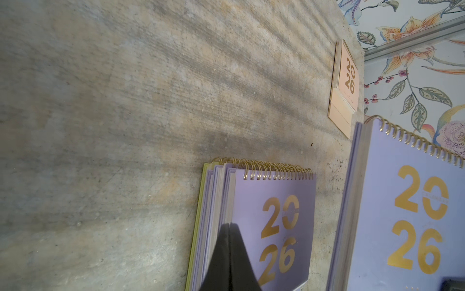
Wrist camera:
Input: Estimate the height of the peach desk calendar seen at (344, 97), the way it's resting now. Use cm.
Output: 1.6 cm
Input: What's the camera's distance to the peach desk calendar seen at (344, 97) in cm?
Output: 43.4 cm
